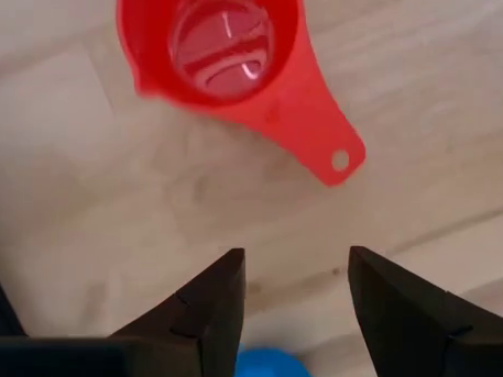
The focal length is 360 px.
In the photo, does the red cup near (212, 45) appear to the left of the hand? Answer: yes
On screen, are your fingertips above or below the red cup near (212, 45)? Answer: below
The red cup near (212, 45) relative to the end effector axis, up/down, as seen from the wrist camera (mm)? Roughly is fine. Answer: up by 70 millimeters
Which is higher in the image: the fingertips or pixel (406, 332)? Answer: the fingertips
